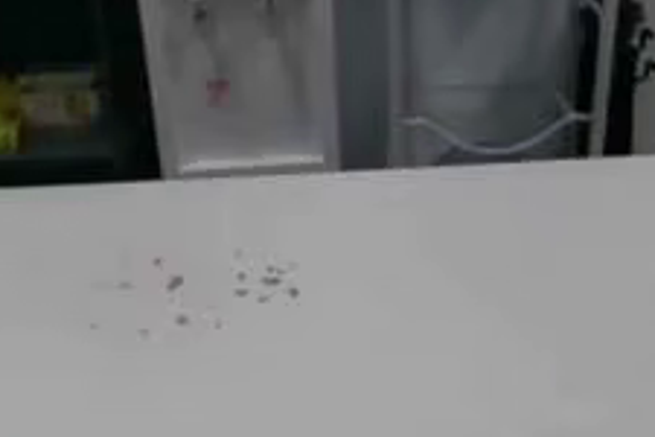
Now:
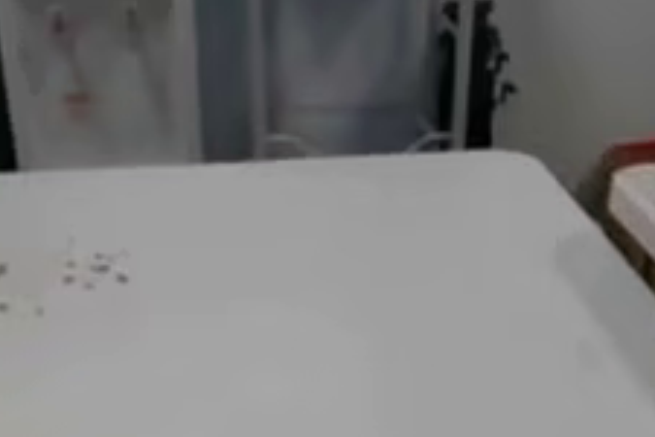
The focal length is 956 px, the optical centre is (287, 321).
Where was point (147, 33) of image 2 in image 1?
[286, 20]
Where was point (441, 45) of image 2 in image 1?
[581, 21]
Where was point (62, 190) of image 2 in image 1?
[214, 203]
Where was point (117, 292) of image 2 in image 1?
[284, 306]
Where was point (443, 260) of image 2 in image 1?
[607, 277]
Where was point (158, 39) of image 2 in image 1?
[297, 25]
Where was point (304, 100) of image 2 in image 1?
[440, 81]
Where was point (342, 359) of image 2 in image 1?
[510, 381]
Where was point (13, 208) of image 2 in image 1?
[180, 217]
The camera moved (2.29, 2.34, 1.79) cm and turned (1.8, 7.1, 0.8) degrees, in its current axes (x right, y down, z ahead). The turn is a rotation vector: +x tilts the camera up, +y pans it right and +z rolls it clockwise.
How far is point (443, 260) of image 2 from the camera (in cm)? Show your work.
Same point in image 1: (607, 277)
Lens distortion: small
Corrected for the turn = (607, 277) rotated by (-1.8, -7.1, -0.8) degrees = (479, 305)
Shift in y = 305 - 260 = 45 px
Pixels from centre = 305 - 321 = -16 px
Depth = (focal length * move down - pixels from centre * move ahead) / shift = (956 * 2.34 - (-16) * 1.79) / 45 = (2237.04 - (-28.64)) / 45 = 2265.68 / 45 = 50.3 cm
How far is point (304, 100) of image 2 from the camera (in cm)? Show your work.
Same point in image 1: (440, 81)
Lens distortion: small
Corrected for the turn = (440, 81) rotated by (-1.8, -7.1, -0.8) degrees = (317, 114)
Shift in y = 114 - 100 = 14 px
Pixels from centre = 114 - 321 = -207 px
Depth = (focal length * move down - pixels from centre * move ahead) / shift = (956 * 2.34 - (-207) * 1.79) / 14 = (2237.04 - (-370.53)) / 14 = 2607.57 / 14 = 186.3 cm
